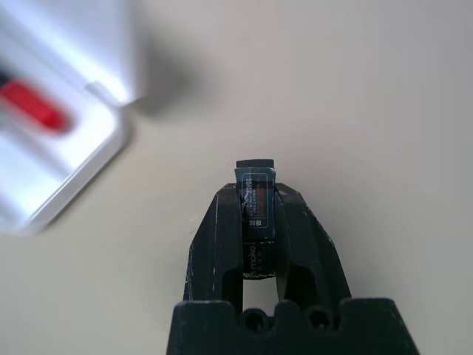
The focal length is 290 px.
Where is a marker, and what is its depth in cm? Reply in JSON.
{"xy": [15, 92], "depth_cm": 15.9}
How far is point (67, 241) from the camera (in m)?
0.160
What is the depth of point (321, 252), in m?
0.082
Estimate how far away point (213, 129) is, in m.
0.181
